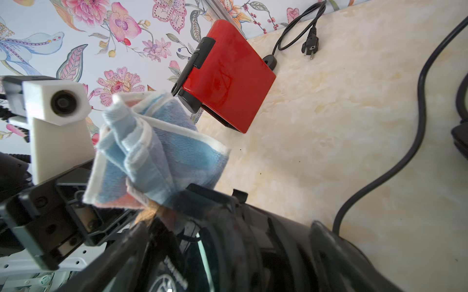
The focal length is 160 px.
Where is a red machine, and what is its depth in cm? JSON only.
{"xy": [226, 78], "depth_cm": 39.3}
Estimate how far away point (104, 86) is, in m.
0.568
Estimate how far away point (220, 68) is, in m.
0.381
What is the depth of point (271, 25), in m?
0.603
